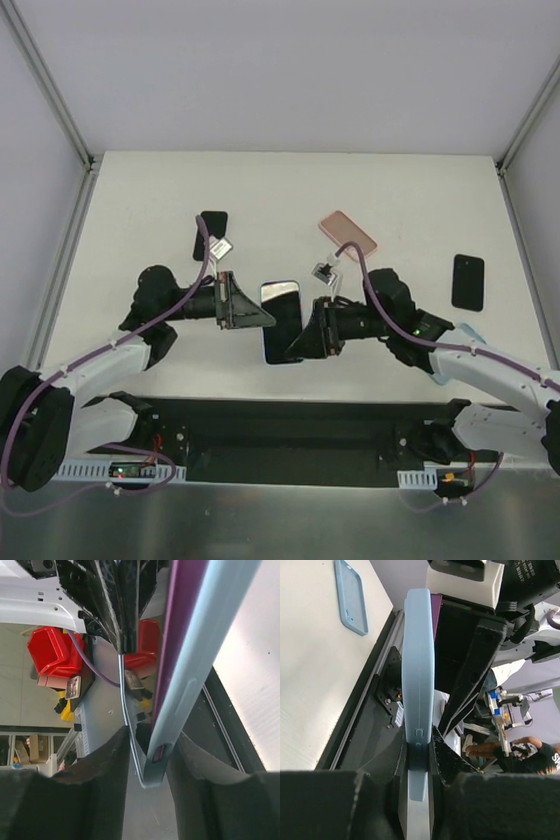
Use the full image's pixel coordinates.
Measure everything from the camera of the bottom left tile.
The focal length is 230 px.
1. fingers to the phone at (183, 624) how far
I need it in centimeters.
9.4 cm.
